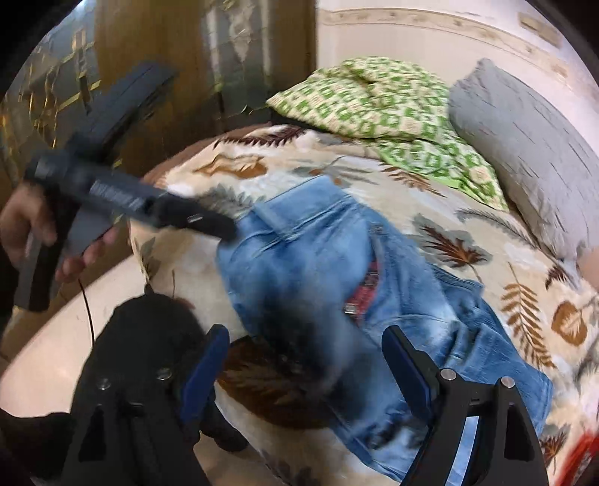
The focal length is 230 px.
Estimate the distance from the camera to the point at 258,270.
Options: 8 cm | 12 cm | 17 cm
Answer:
17 cm
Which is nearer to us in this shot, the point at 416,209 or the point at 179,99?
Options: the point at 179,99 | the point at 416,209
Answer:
the point at 416,209
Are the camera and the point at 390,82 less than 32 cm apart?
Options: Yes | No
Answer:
No
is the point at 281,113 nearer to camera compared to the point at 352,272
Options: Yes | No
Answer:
No
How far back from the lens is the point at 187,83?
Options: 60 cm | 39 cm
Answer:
60 cm
